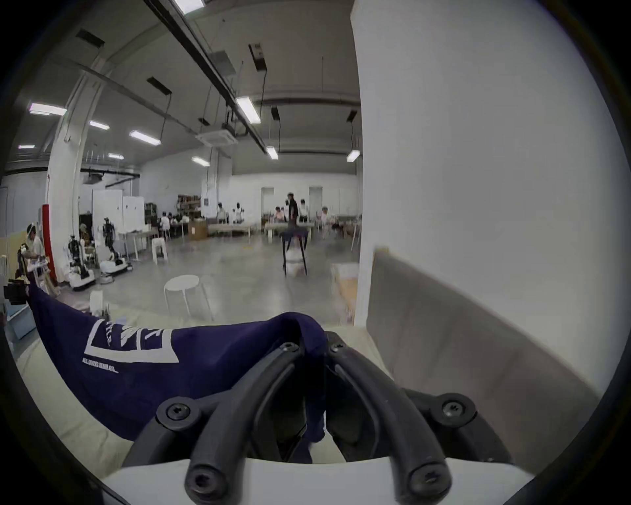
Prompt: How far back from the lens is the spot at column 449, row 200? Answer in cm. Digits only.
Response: 38.0

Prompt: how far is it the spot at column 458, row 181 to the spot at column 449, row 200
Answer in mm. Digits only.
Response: 56

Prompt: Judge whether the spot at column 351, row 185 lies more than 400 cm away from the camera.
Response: Yes

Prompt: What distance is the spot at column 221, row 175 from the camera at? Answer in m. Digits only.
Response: 6.993

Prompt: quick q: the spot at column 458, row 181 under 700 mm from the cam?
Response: Yes

